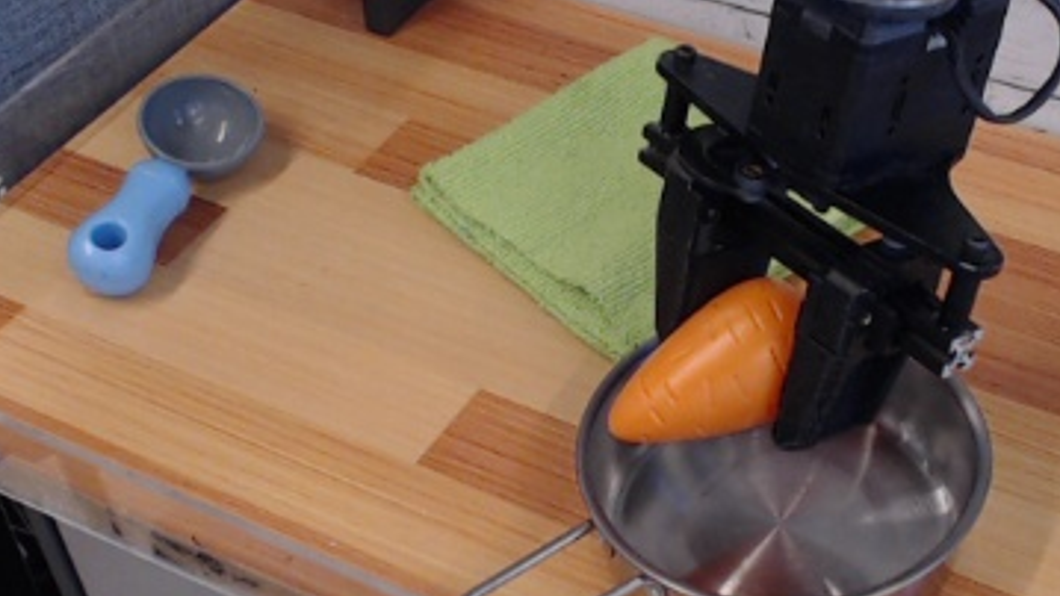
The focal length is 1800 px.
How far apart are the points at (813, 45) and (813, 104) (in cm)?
1.2
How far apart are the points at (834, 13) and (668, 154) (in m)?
0.074
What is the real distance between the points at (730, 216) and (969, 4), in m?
0.075
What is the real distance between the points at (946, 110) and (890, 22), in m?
0.037
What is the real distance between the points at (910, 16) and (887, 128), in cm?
3.1
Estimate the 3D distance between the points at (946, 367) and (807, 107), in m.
0.062
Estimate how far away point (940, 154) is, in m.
0.400
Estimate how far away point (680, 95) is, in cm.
42.1
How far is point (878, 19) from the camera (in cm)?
35.9
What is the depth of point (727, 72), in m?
0.416
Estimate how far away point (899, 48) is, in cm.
36.8
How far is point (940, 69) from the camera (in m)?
0.382
